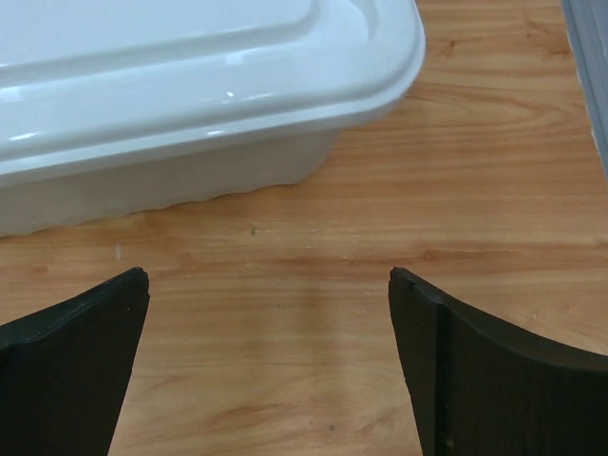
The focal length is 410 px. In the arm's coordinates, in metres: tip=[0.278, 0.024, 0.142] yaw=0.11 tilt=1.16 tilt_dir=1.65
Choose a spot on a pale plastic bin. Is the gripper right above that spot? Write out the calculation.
Pale plastic bin: pixel (79, 111)
Going straight down, the gripper lands at: (264, 311)
Offset right in the picture ≈ -0.060 m
Offset up in the picture ≈ 0.047 m
Picture right, in the arm's axes = (cos(yaw), sin(yaw)) = (cos(0.11), sin(0.11)) = (0.994, 0.110)
Picture up, in the arm's axes = (-sin(yaw), cos(yaw)) = (-0.110, 0.994)
Move = offset right · picture right + offset up · picture up = -0.060 · (0.994, 0.110) + 0.047 · (-0.110, 0.994) = (-0.065, 0.040) m
Goal = tip + move = (0.278, 0.024) + (-0.065, 0.040) = (0.213, 0.064) m
Distance to move = √((-0.065)² + 0.040²) = 0.076 m
Lined up (within 0.02 m)? 0.076 ≥ 0.02, so no
